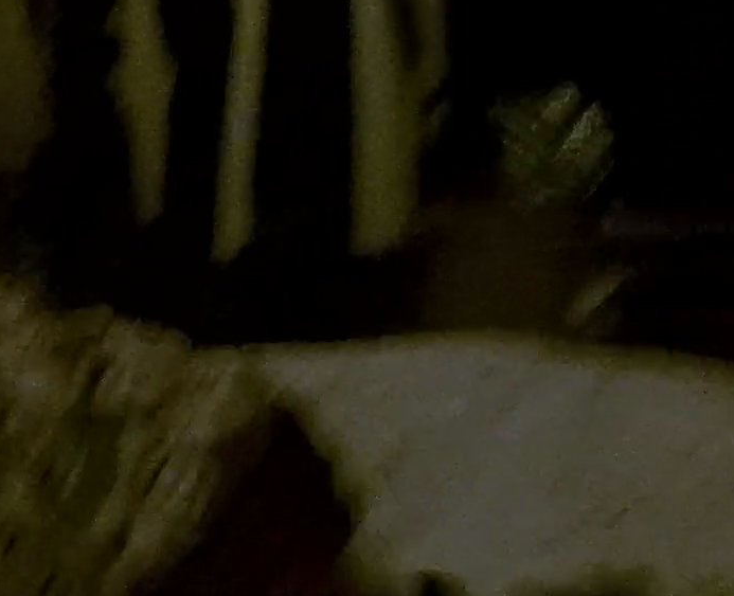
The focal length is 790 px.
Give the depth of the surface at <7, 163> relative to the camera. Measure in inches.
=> 71.3 in.
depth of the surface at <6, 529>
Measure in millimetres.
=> 379 mm.
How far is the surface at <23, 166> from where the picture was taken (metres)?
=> 1.817 m.
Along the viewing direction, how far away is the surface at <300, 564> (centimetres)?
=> 51.3 cm.
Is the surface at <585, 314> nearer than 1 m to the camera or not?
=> Nope.
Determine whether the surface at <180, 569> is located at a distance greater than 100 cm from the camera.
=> Nope.
